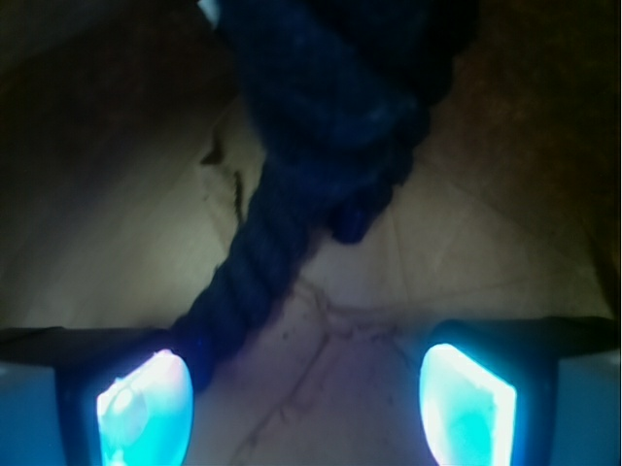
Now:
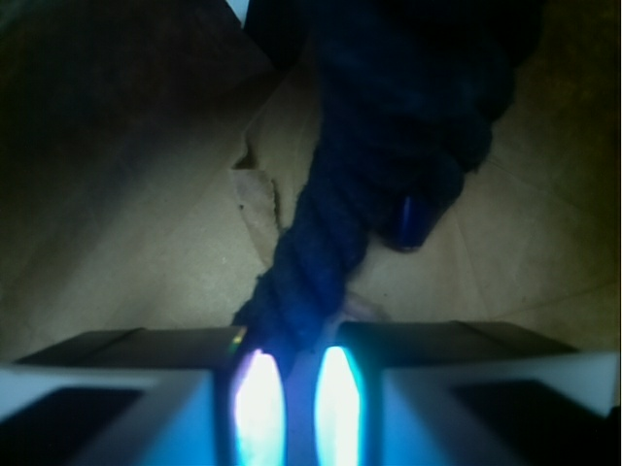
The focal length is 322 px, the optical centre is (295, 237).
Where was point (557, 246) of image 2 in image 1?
[477, 245]
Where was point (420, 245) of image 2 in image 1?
[360, 239]
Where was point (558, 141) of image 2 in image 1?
[490, 154]
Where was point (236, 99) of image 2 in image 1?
[206, 97]
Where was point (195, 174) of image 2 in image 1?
[168, 166]
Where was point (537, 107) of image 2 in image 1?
[474, 123]
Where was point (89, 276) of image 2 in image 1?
[77, 251]
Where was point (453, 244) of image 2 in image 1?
[386, 238]
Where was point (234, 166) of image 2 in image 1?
[202, 161]
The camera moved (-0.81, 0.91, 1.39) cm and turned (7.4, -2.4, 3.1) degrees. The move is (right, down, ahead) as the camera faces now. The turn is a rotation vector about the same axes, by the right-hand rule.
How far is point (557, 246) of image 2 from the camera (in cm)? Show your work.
Match in image 1: (477, 245)
Lens distortion: too large to triangulate
Depth ≈ 7.8 cm
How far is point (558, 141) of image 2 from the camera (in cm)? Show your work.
Match in image 1: (490, 154)
Lens distortion: too large to triangulate
Depth ≈ 7.7 cm
